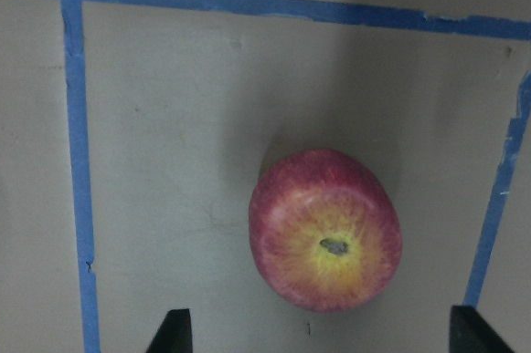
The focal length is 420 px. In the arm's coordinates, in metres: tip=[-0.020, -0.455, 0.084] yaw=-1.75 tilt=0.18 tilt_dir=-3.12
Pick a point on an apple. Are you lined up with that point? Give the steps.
Apple: at (325, 241)
Where the gripper would land: (310, 275)
Offset right in the image ≈ 0.007 m
Offset up in the image ≈ 0.016 m
Image right, in the arm's axes = (cos(yaw), sin(yaw)) = (cos(-1.75), sin(-1.75)) = (-0.178, -0.984)
Image up, in the arm's axes = (-sin(yaw), cos(yaw)) = (0.984, -0.178)
Move = offset right × image right + offset up × image up = 0.007 × (-0.178, -0.984) + 0.016 × (0.984, -0.178) = (0.014, -0.010) m
Target = tip + move = (-0.020, -0.455) + (0.014, -0.010) = (-0.006, -0.465) m
Length of the move = √(0.014² + (-0.010)²) = 0.017 m
Lined up (within 0.02 m)? 0.017 < 0.02, so yes
